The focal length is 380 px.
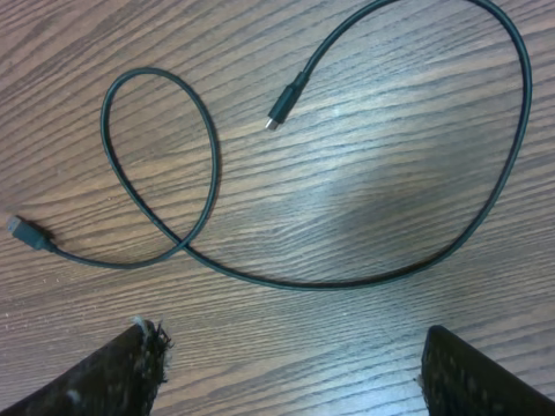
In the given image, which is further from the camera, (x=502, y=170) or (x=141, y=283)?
(x=141, y=283)

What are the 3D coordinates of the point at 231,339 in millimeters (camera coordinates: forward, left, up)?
(280, 33, -97)

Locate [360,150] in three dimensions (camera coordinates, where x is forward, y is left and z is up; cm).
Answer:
(23.6, -5.3, 3.6)

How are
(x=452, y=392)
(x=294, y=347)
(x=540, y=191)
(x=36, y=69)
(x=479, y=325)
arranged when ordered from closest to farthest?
(x=452, y=392)
(x=540, y=191)
(x=479, y=325)
(x=294, y=347)
(x=36, y=69)

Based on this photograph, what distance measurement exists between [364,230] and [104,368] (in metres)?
0.193

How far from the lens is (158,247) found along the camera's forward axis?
0.284 metres

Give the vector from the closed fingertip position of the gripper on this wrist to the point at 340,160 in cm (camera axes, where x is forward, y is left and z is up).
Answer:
(14.5, -3.6, 6.5)

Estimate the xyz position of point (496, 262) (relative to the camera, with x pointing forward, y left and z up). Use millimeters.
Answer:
(224, -136, -34)

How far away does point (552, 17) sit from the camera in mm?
198

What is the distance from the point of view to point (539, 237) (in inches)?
8.48

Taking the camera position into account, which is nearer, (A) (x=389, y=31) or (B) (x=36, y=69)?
(A) (x=389, y=31)

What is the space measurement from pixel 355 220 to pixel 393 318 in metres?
0.071

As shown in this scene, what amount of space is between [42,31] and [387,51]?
0.817ft

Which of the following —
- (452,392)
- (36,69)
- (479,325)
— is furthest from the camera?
(36,69)

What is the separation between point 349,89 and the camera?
232mm

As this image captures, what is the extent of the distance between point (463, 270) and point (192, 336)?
199mm

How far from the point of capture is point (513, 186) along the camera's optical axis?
21.5 centimetres

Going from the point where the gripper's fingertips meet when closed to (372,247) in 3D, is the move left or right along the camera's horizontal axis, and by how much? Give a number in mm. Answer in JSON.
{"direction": "right", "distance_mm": 57}

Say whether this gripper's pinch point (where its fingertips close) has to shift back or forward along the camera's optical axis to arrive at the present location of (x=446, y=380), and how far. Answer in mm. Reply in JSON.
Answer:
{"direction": "back", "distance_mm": 17}

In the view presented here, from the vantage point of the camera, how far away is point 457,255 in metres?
0.229

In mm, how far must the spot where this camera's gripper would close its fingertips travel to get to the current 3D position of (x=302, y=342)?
182

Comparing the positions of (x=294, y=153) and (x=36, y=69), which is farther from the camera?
(x=36, y=69)

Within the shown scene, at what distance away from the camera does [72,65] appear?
0.280m

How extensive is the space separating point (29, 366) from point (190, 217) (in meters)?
0.209

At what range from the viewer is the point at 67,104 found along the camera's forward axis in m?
0.286

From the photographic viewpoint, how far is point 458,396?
7.3 cm

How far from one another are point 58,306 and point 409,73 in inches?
12.62
